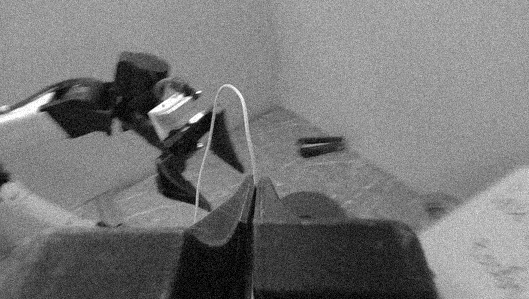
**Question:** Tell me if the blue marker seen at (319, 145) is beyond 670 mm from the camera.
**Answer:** yep

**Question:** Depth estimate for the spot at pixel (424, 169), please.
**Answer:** approx. 704 mm

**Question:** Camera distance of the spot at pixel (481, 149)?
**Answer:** approx. 566 mm

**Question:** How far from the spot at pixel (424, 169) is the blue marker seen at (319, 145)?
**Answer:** approx. 312 mm

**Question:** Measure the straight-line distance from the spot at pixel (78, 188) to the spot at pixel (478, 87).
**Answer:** approx. 1066 mm

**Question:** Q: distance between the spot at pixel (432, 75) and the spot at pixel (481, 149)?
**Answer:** approx. 186 mm

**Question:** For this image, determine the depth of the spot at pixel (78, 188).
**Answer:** approx. 825 mm

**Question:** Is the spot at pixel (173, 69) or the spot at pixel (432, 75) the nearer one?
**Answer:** the spot at pixel (432, 75)

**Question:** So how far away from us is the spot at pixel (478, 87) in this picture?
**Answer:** approx. 517 mm

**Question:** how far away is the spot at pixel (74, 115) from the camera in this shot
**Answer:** approx. 372 mm

